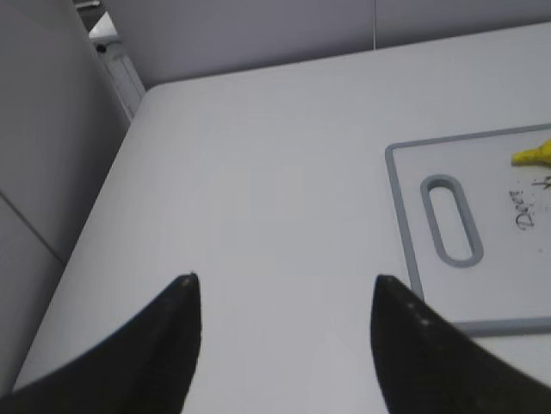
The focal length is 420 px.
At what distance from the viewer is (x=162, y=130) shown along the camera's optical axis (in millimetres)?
633

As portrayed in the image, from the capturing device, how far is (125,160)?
0.602m

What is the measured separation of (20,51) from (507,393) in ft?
1.922

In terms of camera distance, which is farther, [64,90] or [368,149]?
[64,90]

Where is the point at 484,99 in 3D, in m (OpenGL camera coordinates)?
(0.255, 0.117, -0.528)

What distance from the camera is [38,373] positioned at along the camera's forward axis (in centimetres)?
40.4

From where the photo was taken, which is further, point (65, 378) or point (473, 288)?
point (473, 288)

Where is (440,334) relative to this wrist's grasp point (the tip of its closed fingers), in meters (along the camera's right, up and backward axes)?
(0.030, 0.004, 0.035)

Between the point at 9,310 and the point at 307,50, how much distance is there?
1.756ft

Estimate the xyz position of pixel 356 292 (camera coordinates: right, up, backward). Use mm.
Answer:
(72, -91, -390)

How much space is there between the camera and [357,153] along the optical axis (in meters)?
0.512

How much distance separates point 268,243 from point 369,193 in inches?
4.91

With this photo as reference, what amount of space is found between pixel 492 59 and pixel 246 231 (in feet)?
1.350

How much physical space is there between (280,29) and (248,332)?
0.470 meters

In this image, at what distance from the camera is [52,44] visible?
1.869 feet

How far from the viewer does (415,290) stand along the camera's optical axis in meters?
0.375

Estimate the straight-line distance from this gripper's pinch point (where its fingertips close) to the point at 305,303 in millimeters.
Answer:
283

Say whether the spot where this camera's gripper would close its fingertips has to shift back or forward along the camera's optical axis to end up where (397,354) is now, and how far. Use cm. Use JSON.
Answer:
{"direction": "back", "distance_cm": 2.6}

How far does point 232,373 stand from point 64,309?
0.680 ft

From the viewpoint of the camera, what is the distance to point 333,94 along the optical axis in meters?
0.603

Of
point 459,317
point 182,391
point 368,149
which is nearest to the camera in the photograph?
point 182,391

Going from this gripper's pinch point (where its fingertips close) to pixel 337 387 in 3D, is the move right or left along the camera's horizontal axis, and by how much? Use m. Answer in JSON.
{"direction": "right", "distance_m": 0.045}

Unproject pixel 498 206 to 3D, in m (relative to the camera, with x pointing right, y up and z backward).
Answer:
(0.214, -0.012, -0.415)

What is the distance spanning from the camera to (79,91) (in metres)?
0.621

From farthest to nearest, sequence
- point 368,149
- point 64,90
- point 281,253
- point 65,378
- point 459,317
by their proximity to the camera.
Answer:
1. point 64,90
2. point 368,149
3. point 281,253
4. point 459,317
5. point 65,378

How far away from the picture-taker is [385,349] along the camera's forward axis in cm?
10.2

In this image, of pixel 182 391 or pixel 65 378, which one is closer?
pixel 65 378
